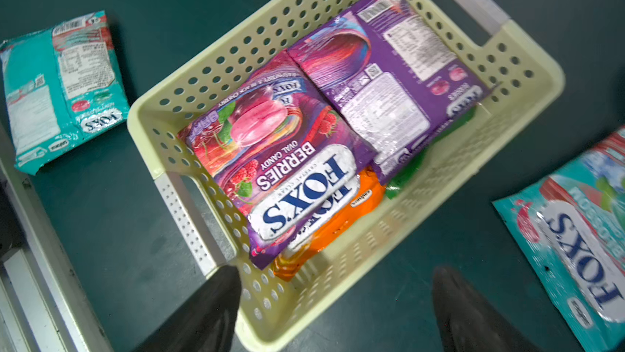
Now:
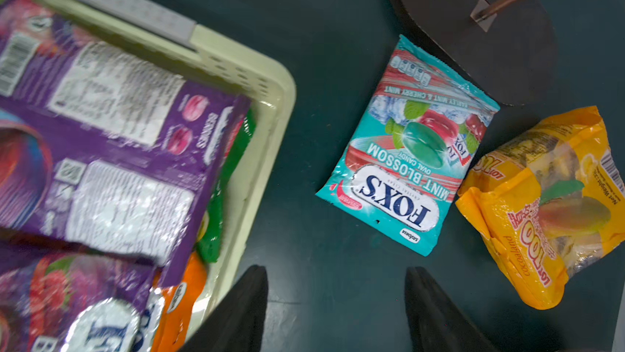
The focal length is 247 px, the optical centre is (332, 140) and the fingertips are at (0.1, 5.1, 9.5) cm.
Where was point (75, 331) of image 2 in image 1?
[324, 151]
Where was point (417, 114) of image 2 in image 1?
out of view
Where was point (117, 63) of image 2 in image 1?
[426, 30]
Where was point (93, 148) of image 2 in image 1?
[392, 65]
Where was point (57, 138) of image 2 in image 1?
[377, 51]
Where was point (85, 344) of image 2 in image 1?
[323, 164]
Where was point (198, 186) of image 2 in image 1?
[435, 121]
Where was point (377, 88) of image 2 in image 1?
[597, 145]
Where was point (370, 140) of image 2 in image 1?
[574, 183]
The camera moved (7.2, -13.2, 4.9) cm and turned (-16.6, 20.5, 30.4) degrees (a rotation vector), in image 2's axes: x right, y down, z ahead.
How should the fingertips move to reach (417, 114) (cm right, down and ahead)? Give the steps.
In image 1: out of view, so can't triangulate
Depth ≈ 24.5 cm
Right of the camera ≈ 8.4 cm
Down from the camera ≈ -2.3 cm
Offset = (right, down, depth) - fingertips = (8.4, -2.3, 24.5) - (0.1, 5.1, 9.5) = (8.3, -7.4, 15.0) cm
Between the fingers? no
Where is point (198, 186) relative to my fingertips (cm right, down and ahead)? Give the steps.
In image 1: (435, 121)
Lens distortion: small
With the camera's turn undone = (435, 121) rotated by (16.6, -20.5, -30.4) degrees = (306, 23)
Shift in y = 23 - 186 = -163 px
Pixels from centre = 23 - 140 = -117 px
Depth = (focal length · move down - pixels from centre · move ahead) / shift = (247 · (-13.2) - (-117) · 4.9) / (-163) = (-3260.4 - (-573.3)) / (-163) = -2687.1 / (-163) = 16.5 cm
Right of the camera ≈ -9.0 cm
Down from the camera ≈ 2.9 cm
Offset = (right, down, depth) - fingertips = (-9.0, 2.9, 16.5) - (0.1, 5.1, 9.5) = (-9.1, -2.2, 7.0) cm
Between the fingers? no
